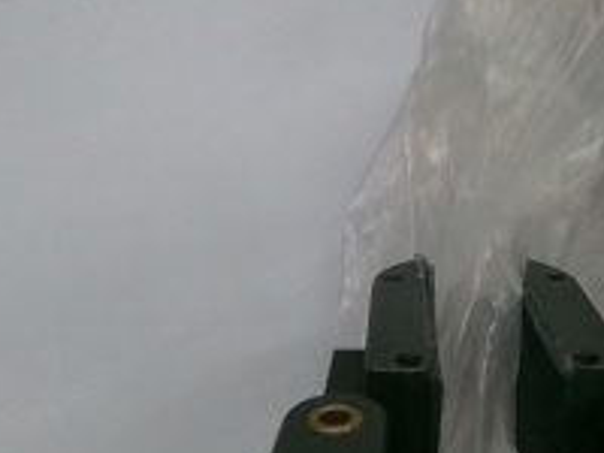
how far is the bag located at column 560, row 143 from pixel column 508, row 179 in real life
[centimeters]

Just about 1.3 centimetres.

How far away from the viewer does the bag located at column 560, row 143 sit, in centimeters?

Depth: 11.1 centimetres.

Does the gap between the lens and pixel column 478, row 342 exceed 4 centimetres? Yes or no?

yes

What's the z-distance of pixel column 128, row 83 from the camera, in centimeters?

Its depth is about 20.1 centimetres.

